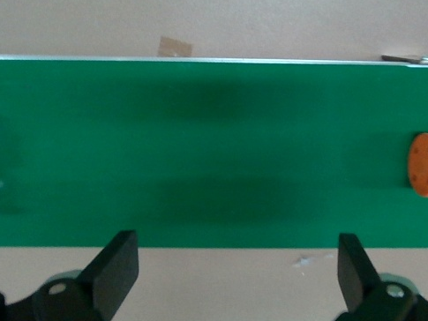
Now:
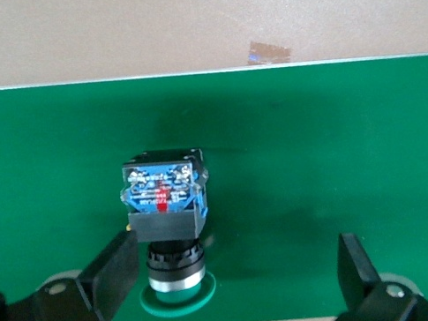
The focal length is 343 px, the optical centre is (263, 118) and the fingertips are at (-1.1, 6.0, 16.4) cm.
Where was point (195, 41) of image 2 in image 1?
[116, 31]
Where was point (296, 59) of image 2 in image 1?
[196, 54]
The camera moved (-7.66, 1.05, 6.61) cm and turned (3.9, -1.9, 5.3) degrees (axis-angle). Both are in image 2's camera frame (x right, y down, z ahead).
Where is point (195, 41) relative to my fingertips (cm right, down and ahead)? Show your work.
Same point in image 1: (116, 31)
Lens distortion: small
Without the rotation = (116, 31) rotated by (-3.9, 1.9, -5.3) degrees = (125, 69)
Shift in x = 125 − 195 = -70 px
Pixels from centre = 125 − 263 = -138 px
Depth = (focal length × move right − pixels from centre × move ahead) ÷ shift = (343 × (-7.66) − (-138) × 6.61) ÷ (-70) = (-2627.38 − (-912.18)) ÷ (-70) = -1715.2 ÷ (-70) = 24.5 cm
Right of the camera = (x − centre x) × depth ÷ focal length = (195 − 263) × 24.5 ÷ 343 = -4.9 cm
Down from the camera = (y − centre y) × depth ÷ focal length = (41 − 118) × 24.5 ÷ 343 = -5.5 cm
Offset = (right, down, depth) − fingertips = (-4.9, -5.5, 24.5) − (-1.1, 6.0, 16.4) = (-3.8, -11.5, 8.1) cm
Is that point where the fingertips would close? no
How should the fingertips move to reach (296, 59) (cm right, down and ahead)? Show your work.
Same point in image 1: (196, 54)
Lens distortion: small
Without the rotation = (196, 54) rotated by (-3.9, 1.9, -5.3) degrees = (204, 84)
Shift in x = 204 − 296 = -92 px
Pixels from centre = 204 − 263 = -59 px
Depth = (focal length × move right − pixels from centre × move ahead) ÷ shift = (343 × (-7.66) − (-59) × 6.61) ÷ (-92) = (-2627.38 − (-389.99)) ÷ (-92) = -2237.39 ÷ (-92) = 24.3 cm
Right of the camera = (x − centre x) × depth ÷ focal length = (296 − 263) × 24.3 ÷ 343 = 2.3 cm
Down from the camera = (y − centre y) × depth ÷ focal length = (59 − 118) × 24.3 ÷ 343 = -4.2 cm
Offset = (right, down, depth) − fingertips = (2.3, -4.2, 24.3) − (-1.1, 6.0, 16.4) = (3.4, -10.2, 7.9) cm
Is that point where the fingertips would close? no
